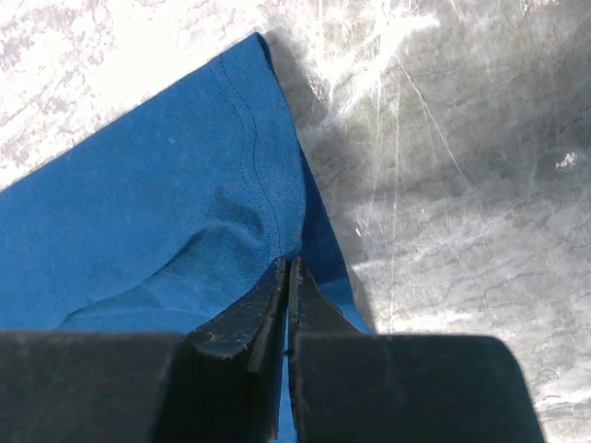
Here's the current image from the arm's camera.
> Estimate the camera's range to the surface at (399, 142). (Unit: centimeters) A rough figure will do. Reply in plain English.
The surface at (399, 142) has a depth from the camera of 16 centimeters.
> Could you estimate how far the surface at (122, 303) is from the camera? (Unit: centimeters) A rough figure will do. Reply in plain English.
The surface at (122, 303) appears at a camera distance of 24 centimeters.
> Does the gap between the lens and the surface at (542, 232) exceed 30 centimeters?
No.
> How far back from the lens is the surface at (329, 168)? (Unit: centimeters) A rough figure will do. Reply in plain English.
Along the camera's viewing axis, the surface at (329, 168) is 17 centimeters out.
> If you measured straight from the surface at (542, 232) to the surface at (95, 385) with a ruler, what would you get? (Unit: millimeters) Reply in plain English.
A straight line from the surface at (542, 232) to the surface at (95, 385) would be 177 millimeters long.
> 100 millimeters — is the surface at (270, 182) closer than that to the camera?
No.
